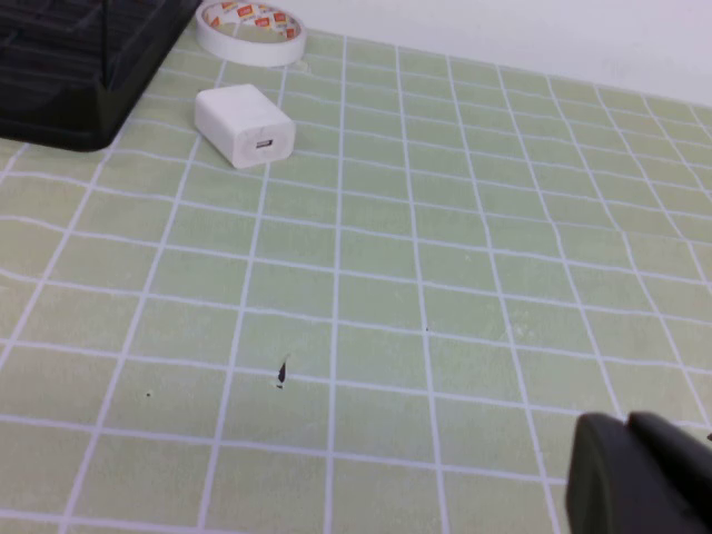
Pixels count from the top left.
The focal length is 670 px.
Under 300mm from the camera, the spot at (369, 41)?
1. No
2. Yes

1.

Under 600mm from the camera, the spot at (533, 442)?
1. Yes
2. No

1.

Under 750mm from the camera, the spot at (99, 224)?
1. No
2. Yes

2.

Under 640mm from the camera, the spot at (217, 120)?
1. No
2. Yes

2.

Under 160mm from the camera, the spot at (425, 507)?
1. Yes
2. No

2.

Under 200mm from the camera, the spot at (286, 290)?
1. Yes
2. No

2.

